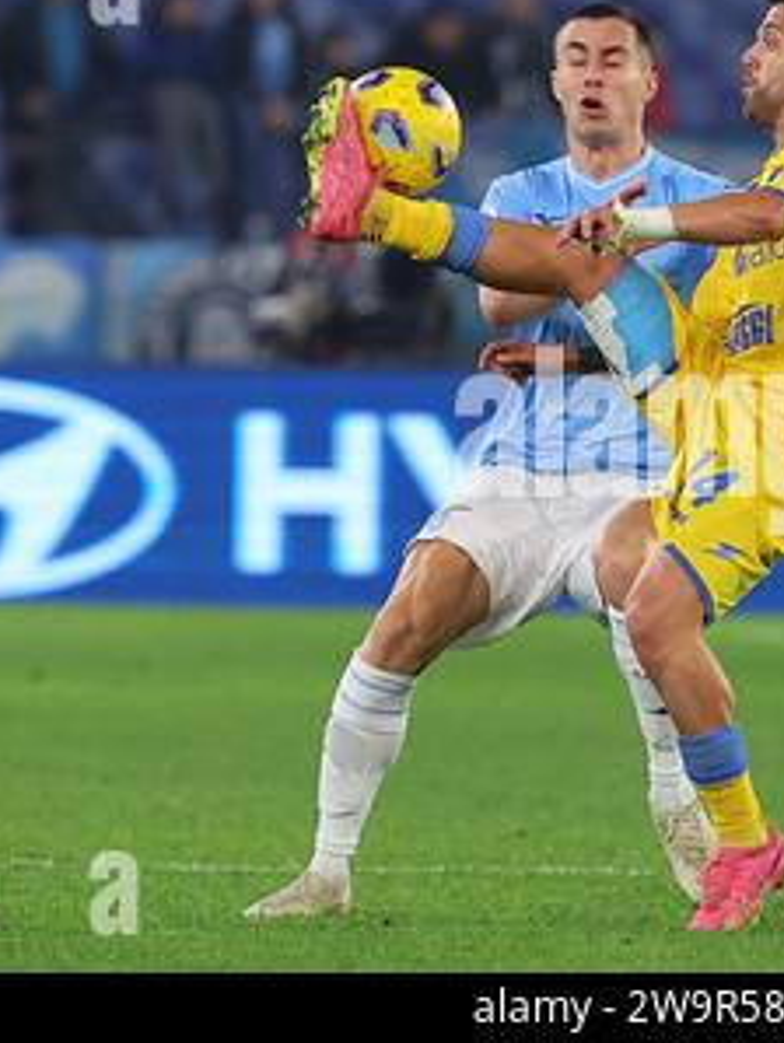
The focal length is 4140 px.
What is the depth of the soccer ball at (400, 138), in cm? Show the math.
Opposite edges: (409, 66), (409, 196)
Real size ≈ 27.4 cm
Apparent size = 196 - 66 = 130 px
Distance from the camera = focal length × real size / apparent size = 4140 × 27.4 / 130 = 872.6 cm
